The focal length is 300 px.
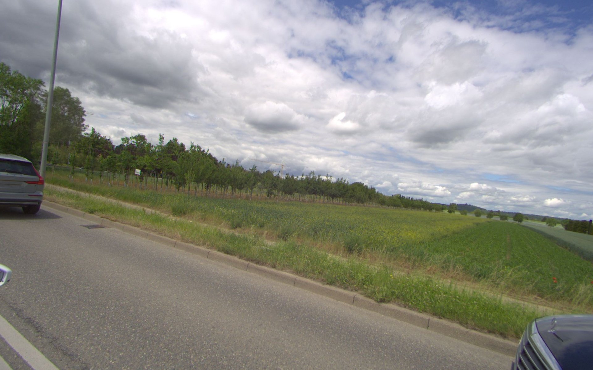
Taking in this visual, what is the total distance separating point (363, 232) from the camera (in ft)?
45.5

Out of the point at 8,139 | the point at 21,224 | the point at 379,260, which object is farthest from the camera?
the point at 8,139

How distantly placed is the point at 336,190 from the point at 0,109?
58819 millimetres

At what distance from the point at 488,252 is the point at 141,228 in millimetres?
17008

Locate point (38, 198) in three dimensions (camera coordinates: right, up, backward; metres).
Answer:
(-6.31, -0.12, -7.41)

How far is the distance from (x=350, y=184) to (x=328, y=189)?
62.2 feet

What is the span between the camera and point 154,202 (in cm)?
2015

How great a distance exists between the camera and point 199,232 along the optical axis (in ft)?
24.6

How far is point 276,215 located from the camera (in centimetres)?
1851

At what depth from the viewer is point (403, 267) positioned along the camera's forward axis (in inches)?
443

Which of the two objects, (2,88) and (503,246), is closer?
(503,246)

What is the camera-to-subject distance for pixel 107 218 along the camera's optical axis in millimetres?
8171

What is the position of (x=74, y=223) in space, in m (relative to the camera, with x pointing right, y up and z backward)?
(-5.70, -0.75, -7.78)

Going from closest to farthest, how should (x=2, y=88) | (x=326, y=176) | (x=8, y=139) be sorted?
(x=2, y=88) < (x=8, y=139) < (x=326, y=176)

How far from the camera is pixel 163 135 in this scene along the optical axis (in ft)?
109

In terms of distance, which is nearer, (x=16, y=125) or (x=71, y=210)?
(x=71, y=210)

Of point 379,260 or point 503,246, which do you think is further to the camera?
point 503,246

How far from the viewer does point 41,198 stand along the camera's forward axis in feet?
24.3

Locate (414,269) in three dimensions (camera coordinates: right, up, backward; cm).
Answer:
(422, -265, -1102)

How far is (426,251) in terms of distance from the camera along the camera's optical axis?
42.8ft

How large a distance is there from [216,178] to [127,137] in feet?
34.9

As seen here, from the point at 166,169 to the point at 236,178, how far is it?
36.5 ft

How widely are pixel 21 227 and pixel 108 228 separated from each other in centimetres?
162
